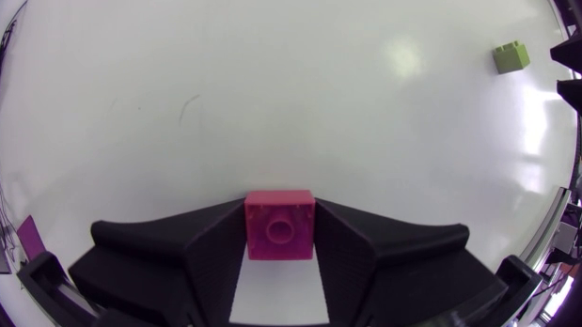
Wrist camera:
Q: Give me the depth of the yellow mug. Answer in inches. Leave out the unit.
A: Not in view.
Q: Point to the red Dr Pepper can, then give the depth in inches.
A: Can't see any red Dr Pepper can.
